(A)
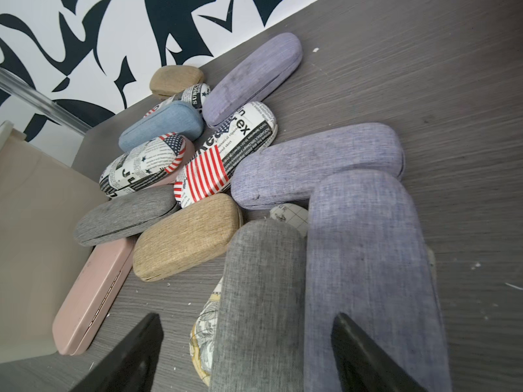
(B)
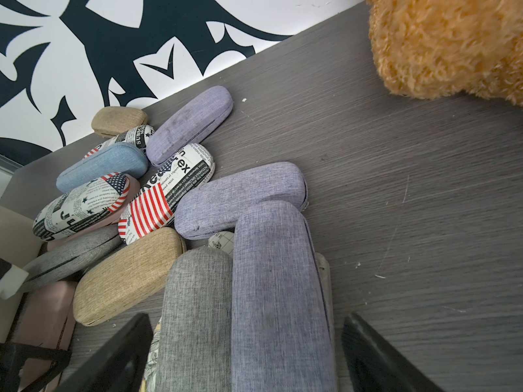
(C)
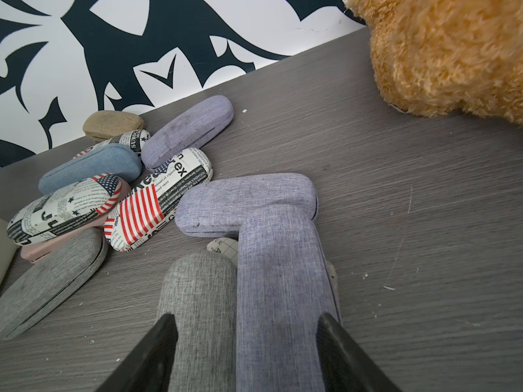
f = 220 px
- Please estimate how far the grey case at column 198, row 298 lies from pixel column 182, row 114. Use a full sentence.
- Taking depth into account, the grey case at column 198, row 298 and pixel column 182, row 114 are 0.272 metres apart.
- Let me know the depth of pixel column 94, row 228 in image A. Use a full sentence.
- The range from the camera to pixel column 94, row 228 in image A is 0.283 metres.
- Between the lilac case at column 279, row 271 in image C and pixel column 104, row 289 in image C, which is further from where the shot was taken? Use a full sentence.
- Comparing the lilac case at column 279, row 271 in image C and pixel column 104, row 289 in image C, the more distant object is pixel column 104, row 289 in image C.
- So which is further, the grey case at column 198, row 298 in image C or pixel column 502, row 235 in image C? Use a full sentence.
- For the grey case at column 198, row 298 in image C versus pixel column 502, row 235 in image C, the deeper object is pixel column 502, row 235 in image C.
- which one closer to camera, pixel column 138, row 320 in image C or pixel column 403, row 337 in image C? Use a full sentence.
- Weighing pixel column 138, row 320 in image C against pixel column 403, row 337 in image C for camera distance, the nearer is pixel column 403, row 337 in image C.
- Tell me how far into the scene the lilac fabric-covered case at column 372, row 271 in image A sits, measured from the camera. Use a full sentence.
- The lilac fabric-covered case at column 372, row 271 in image A is at a depth of 0.119 metres.
